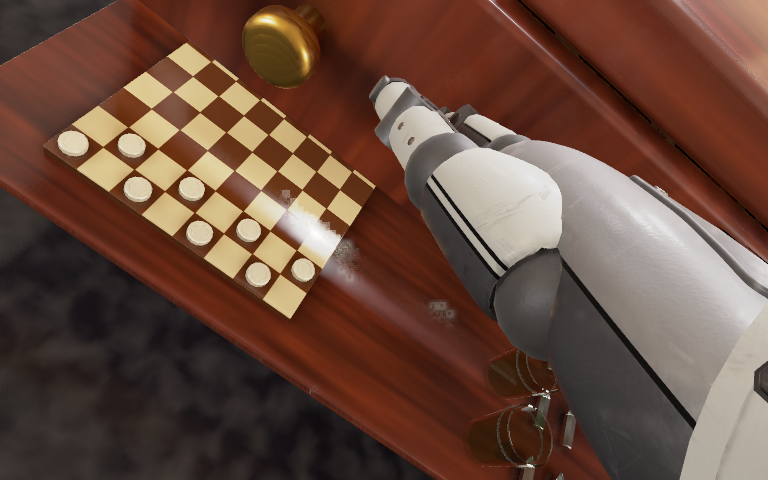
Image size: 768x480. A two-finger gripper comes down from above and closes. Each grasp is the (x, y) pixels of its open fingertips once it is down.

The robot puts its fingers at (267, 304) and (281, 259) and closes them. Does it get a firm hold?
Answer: No

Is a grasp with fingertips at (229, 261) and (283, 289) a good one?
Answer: Yes

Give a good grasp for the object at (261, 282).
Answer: [[239, 263], [273, 289]]

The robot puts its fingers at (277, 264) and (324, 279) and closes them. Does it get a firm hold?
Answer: Yes

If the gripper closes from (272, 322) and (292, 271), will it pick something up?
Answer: No

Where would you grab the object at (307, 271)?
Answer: [[287, 257], [316, 285]]

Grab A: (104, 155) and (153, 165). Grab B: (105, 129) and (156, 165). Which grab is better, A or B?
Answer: B

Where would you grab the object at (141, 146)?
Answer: [[107, 141], [155, 152]]

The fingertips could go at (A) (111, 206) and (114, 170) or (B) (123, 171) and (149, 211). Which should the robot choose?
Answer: B

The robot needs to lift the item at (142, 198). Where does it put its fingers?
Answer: [[112, 185], [161, 196]]

